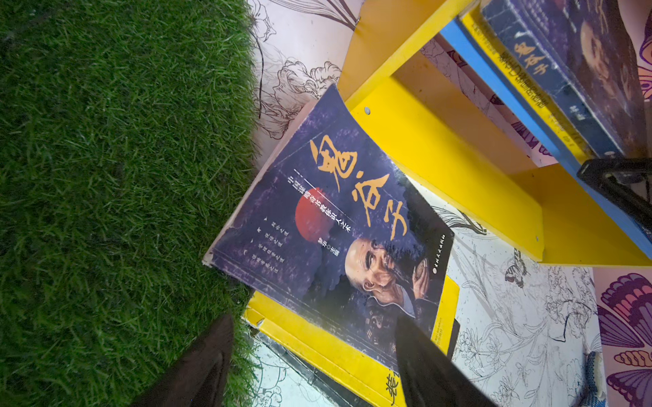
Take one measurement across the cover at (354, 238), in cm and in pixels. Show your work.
Actual span ≈ 14.9 cm
Edges: (302, 317), (401, 171)
Span in the image = √((401 - 302)² + (317 - 171)²) = 176 px
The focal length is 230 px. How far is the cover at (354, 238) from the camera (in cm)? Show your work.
Depth = focal length × actual span / span in the image = 230 × 14.9 / 176 = 19.5 cm
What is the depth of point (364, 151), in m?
0.200
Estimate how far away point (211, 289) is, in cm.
14.9
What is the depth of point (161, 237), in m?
0.152
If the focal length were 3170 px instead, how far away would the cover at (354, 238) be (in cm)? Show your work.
Depth = focal length × actual span / span in the image = 3170 × 14.9 / 176 = 268.4 cm
